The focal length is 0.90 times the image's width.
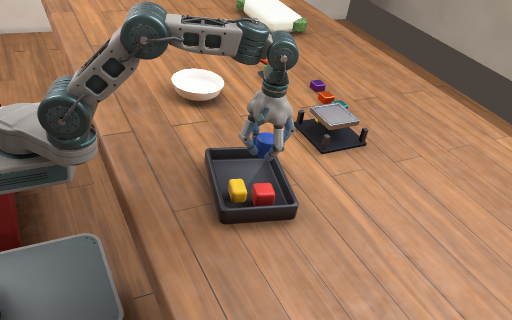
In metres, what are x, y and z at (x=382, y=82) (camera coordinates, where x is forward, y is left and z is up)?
(1.931, -0.526, 0.322)

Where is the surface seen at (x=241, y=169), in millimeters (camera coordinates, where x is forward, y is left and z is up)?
(1298, 41, -27)

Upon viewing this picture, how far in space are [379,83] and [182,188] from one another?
1.068 m

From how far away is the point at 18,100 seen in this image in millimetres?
2890

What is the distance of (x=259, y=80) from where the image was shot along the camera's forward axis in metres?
1.787

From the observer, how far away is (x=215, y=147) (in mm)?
1387

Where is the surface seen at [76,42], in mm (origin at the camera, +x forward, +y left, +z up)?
(1831, 708, 464)

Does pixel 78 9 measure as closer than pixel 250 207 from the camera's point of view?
No

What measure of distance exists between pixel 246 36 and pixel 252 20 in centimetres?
4.0

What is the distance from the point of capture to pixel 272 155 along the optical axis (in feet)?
3.663

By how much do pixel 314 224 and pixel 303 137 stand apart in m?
0.401

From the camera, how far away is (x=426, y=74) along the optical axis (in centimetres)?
413.8

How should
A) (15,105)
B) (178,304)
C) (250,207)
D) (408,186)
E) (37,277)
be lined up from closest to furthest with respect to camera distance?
(178,304), (250,207), (15,105), (408,186), (37,277)

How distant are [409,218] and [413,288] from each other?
0.801 ft

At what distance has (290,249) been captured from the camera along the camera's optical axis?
1.095m

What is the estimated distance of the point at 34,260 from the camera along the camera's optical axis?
163.5 centimetres

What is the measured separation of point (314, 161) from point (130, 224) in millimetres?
573

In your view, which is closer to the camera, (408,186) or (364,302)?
(364,302)

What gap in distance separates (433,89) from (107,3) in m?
1.548

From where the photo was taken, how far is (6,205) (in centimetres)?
172.0

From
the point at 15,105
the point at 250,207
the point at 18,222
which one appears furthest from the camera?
the point at 18,222

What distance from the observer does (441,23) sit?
16.003 ft

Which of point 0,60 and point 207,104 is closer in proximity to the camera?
point 207,104
